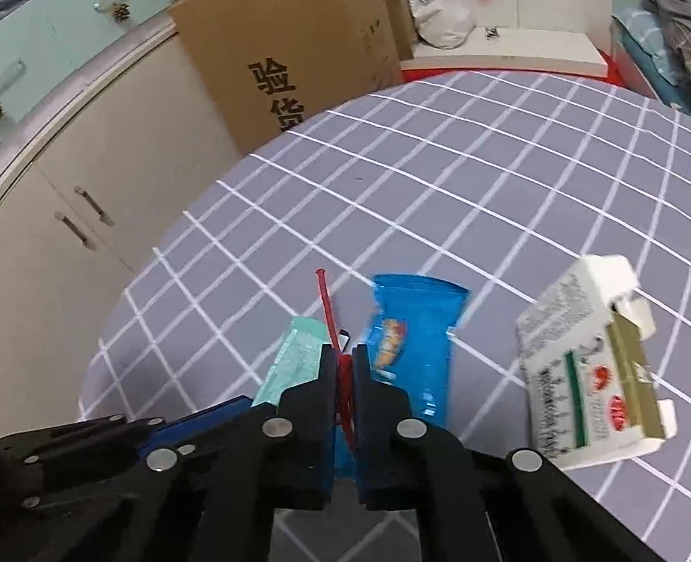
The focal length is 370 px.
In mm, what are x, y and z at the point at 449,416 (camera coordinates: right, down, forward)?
(44, 58, 146)

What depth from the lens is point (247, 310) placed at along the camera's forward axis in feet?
0.68

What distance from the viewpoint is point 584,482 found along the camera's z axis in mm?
111

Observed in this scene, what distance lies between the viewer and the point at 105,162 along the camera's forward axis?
0.67m

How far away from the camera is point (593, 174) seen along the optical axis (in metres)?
0.19

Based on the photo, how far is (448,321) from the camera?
16.1cm

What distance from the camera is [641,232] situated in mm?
162

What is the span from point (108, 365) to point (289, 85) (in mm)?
799

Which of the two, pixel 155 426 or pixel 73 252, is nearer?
pixel 155 426

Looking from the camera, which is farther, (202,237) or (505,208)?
(202,237)

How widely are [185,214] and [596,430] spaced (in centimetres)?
30.1

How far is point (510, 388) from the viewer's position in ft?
0.47

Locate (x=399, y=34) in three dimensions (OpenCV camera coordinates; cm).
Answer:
(16.9, -76.0, 96.1)

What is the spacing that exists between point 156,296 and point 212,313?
5.8cm

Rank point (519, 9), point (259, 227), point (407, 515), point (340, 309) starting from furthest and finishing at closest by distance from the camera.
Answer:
point (519, 9), point (259, 227), point (340, 309), point (407, 515)

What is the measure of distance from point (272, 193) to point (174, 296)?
0.333 ft

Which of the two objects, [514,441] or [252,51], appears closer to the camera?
[514,441]

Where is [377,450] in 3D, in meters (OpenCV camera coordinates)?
(0.007, 0.038, 0.077)

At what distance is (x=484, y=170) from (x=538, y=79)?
0.481 ft

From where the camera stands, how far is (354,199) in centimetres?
23.6

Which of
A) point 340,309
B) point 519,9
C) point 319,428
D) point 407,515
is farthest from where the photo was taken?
point 519,9

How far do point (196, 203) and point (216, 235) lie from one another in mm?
54

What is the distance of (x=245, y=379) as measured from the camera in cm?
18.2
